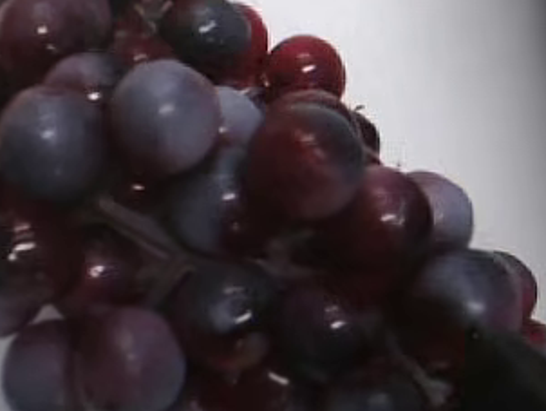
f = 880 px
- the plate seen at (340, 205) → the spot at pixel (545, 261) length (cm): Plate not found.
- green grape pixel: No green grape in this image.
